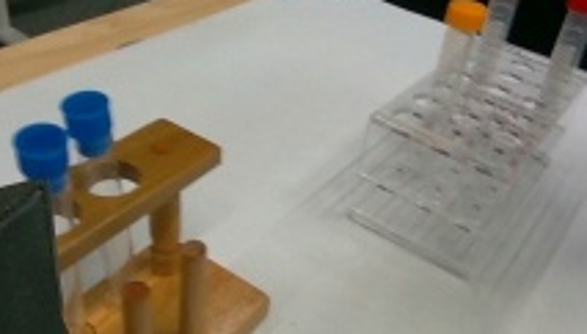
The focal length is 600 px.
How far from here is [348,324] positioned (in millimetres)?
294

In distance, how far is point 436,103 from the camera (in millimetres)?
346

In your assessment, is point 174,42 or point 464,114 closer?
point 464,114

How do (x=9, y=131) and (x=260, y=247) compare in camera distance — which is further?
(x=9, y=131)

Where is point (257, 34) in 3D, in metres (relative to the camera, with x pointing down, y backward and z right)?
(-0.122, -0.556, -0.033)

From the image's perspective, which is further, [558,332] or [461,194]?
[461,194]

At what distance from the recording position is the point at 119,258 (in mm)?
256

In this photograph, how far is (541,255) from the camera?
351 millimetres

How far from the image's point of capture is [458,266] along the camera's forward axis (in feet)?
1.085

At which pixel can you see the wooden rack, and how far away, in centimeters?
[166, 266], 28.3 centimeters

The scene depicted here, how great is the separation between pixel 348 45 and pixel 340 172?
201 millimetres

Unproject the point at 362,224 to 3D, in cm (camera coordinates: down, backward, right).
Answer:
(3.4, -35.6, 4.1)

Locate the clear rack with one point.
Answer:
[464, 153]

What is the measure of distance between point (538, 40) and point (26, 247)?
102.2cm

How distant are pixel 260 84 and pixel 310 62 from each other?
6.2cm

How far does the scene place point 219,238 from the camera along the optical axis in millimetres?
332

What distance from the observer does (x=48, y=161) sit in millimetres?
180

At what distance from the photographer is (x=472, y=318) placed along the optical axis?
305 millimetres

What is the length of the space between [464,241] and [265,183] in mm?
125
